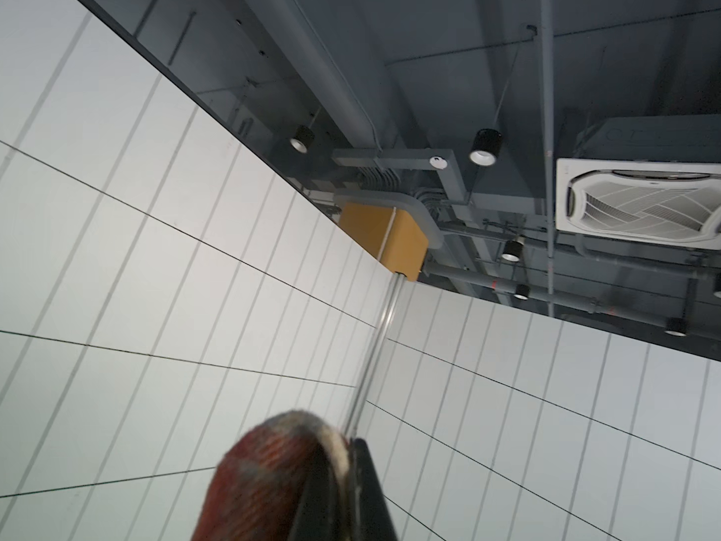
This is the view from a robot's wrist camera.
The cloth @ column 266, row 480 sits 73 millimetres from the camera.
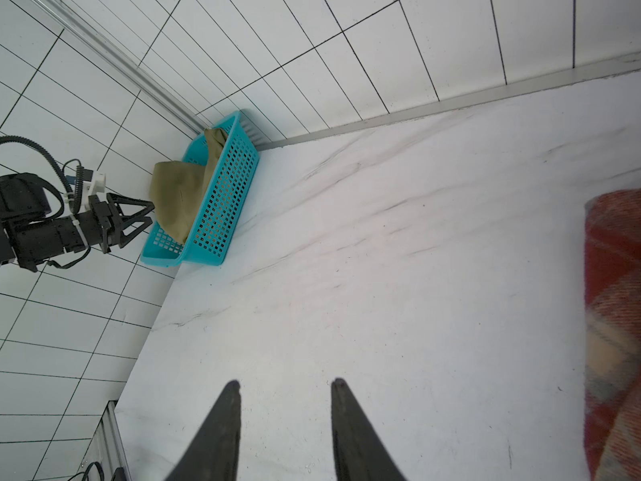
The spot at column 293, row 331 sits 389 millimetres from the camera.
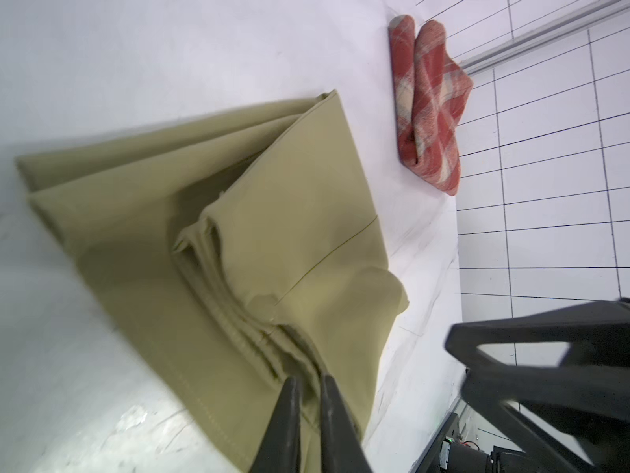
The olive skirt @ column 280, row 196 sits 155 millimetres from the camera.
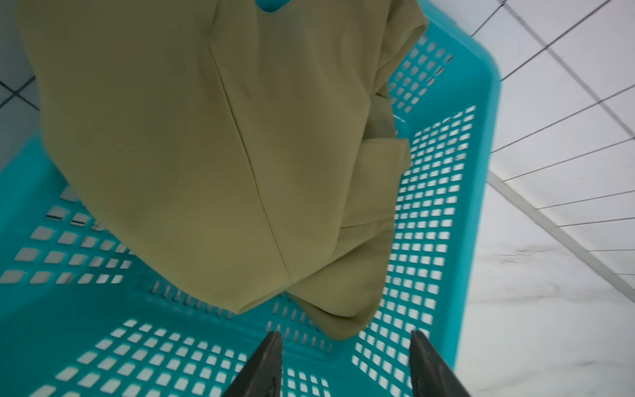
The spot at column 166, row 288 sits 215 millimetres from the camera.
